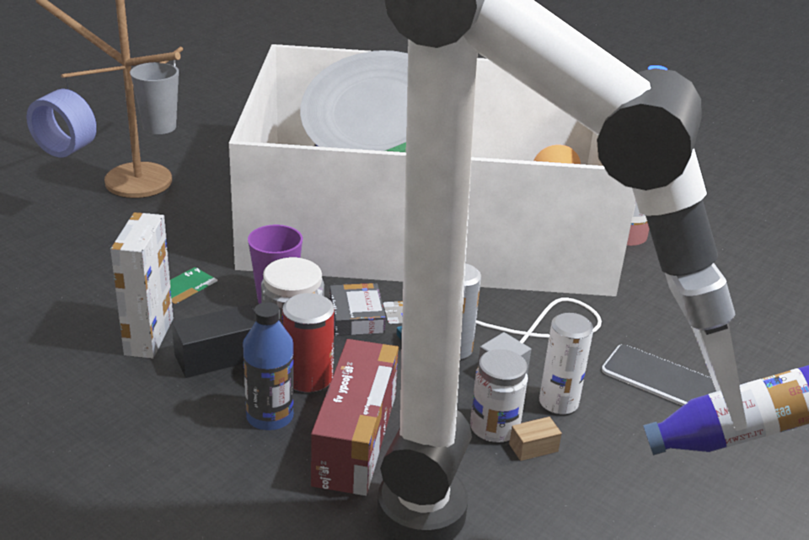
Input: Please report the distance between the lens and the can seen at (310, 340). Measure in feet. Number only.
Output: 4.3
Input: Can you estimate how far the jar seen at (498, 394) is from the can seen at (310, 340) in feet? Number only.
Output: 0.8
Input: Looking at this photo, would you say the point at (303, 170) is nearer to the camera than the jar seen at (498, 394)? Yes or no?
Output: no
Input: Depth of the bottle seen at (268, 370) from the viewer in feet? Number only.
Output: 4.0
